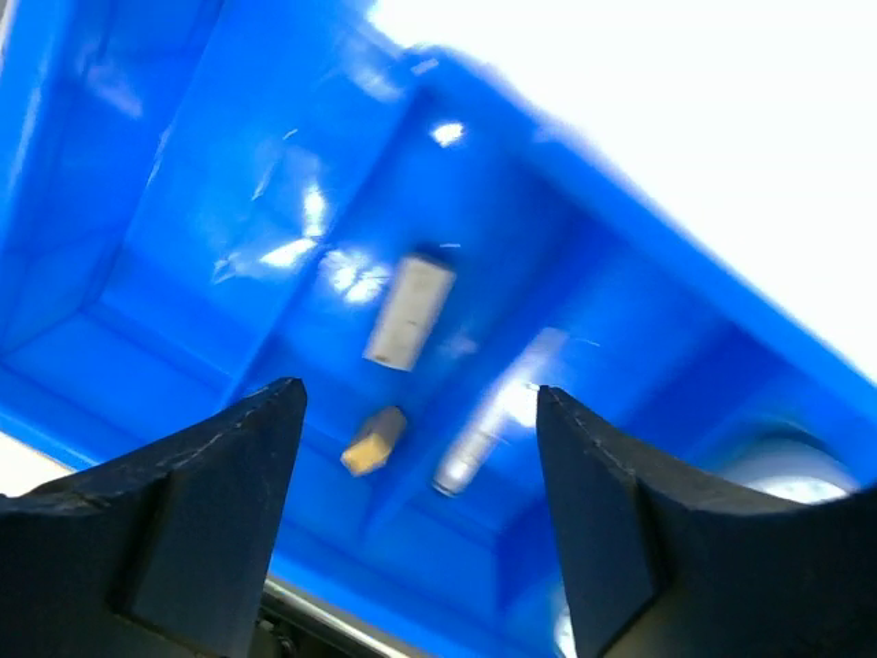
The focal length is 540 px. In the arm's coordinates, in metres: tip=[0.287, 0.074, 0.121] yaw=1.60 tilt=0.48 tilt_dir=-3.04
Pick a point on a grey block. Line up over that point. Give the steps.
Grey block: pixel (407, 313)
Where the gripper would land: (433, 290)
Error right in the image ≈ -0.011 m
Error up in the image ≈ -0.011 m
Image right, in the arm's axes = (cos(yaw), sin(yaw)) = (cos(1.60), sin(1.60)) = (-0.029, 1.000)
Image up, in the arm's axes = (-sin(yaw), cos(yaw)) = (-1.000, -0.029)
Move = error right × image right + error up × image up = -0.011 × (-0.029, 1.000) + (-0.011) × (-1.000, -0.029) = (0.011, -0.011) m
Target = tip + move = (0.287, 0.074) + (0.011, -0.011) = (0.298, 0.063) m
Distance to move = √(0.011² + (-0.011)²) = 0.016 m
Lined up before moving (within 0.02 m)? 0.016 < 0.02, so yes
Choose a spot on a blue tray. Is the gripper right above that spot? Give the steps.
Blue tray: pixel (165, 165)
Where the gripper would land: (433, 290)
Error right in the image ≈ -0.116 m
Error up in the image ≈ 0.050 m
Image right, in the arm's axes = (cos(yaw), sin(yaw)) = (cos(1.60), sin(1.60)) = (-0.029, 1.000)
Image up, in the arm's axes = (-sin(yaw), cos(yaw)) = (-1.000, -0.029)
Move = error right × image right + error up × image up = -0.116 × (-0.029, 1.000) + 0.050 × (-1.000, -0.029) = (-0.047, -0.117) m
Target = tip + move = (0.287, 0.074) + (-0.047, -0.117) = (0.240, -0.043) m
Distance to move = √((-0.047)² + (-0.117)²) = 0.126 m
Lined up (within 0.02 m)? 0.126 ≥ 0.02, so no
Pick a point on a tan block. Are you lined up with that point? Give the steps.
Tan block: pixel (372, 440)
Where the gripper would land: (433, 290)
Error right in the image ≈ -0.028 m
Error up in the image ≈ -0.071 m
Image right, in the arm's axes = (cos(yaw), sin(yaw)) = (cos(1.60), sin(1.60)) = (-0.029, 1.000)
Image up, in the arm's axes = (-sin(yaw), cos(yaw)) = (-1.000, -0.029)
Move = error right × image right + error up × image up = -0.028 × (-0.029, 1.000) + (-0.071) × (-1.000, -0.029) = (0.072, -0.026) m
Target = tip + move = (0.287, 0.074) + (0.072, -0.026) = (0.359, 0.048) m
Distance to move = √(0.072² + (-0.026)²) = 0.077 m
Lined up (within 0.02 m)? 0.077 ≥ 0.02, so no
